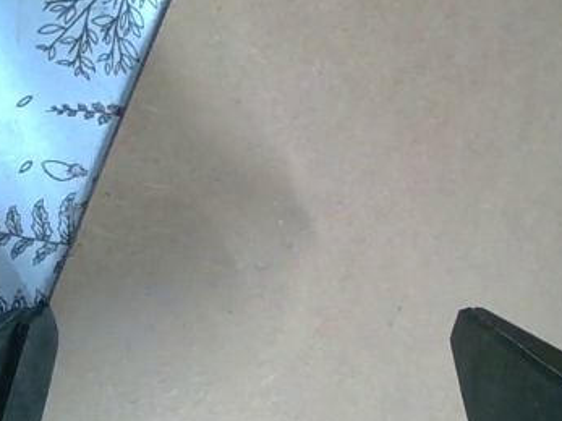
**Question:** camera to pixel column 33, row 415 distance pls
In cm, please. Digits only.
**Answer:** 13.1

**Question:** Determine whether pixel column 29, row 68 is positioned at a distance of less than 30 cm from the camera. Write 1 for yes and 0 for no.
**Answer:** 1

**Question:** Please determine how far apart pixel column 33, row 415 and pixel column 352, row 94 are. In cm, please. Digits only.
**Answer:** 10.8

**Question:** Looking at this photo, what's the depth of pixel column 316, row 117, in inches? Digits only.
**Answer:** 7.0

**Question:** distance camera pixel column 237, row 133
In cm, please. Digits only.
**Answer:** 16.6

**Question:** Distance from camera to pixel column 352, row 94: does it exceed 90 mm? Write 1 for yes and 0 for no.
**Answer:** 1

